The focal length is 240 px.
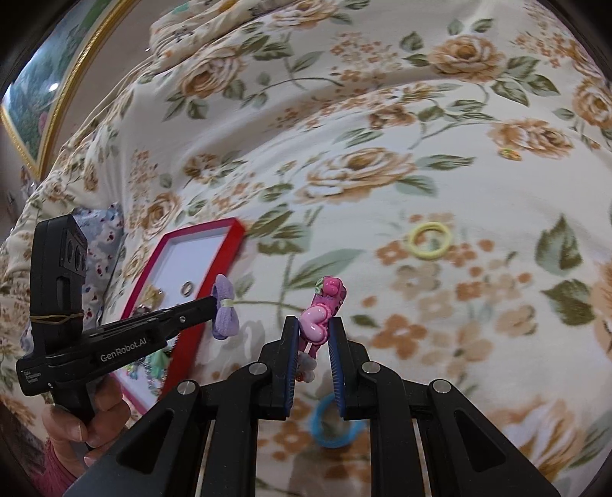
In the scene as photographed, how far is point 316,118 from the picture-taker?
0.40 meters

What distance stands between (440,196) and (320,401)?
7.89 inches

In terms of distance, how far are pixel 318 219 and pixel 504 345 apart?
8.41 inches

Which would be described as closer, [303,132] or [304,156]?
[304,156]

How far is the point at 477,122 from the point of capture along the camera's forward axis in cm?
22.7

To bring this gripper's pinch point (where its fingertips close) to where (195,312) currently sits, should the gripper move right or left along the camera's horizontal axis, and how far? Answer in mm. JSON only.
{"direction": "left", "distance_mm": 91}

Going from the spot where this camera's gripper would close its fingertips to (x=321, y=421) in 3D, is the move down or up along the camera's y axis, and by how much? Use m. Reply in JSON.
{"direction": "down", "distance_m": 0.064}

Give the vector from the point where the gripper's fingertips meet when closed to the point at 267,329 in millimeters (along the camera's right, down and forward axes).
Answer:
(-39, 23, 71)

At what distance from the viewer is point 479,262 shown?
14.2 cm

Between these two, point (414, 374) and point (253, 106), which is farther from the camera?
point (253, 106)

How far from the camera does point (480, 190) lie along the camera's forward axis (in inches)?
6.77

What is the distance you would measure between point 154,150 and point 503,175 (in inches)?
26.87

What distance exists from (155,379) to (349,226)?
28.9 cm

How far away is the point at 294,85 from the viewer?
374 mm

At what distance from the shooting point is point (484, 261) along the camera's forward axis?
140 millimetres

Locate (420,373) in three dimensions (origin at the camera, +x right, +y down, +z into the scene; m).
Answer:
(0.068, 0.068, 0.122)

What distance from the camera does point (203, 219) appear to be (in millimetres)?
420

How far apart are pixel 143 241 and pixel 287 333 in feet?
2.06

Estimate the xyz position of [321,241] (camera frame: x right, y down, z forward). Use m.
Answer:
(0.011, -0.022, 0.236)

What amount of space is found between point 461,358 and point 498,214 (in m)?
0.13

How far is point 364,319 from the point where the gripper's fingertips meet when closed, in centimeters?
5.5

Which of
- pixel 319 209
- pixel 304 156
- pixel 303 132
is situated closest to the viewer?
pixel 319 209

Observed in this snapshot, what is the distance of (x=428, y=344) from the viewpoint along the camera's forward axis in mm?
131

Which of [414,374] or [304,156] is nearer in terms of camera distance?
[414,374]

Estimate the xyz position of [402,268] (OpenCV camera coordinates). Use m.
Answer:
(0.072, 0.005, 0.174)

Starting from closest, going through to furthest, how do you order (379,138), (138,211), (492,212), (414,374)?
(414,374) → (492,212) → (379,138) → (138,211)

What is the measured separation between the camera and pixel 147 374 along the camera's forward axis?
0.23 meters
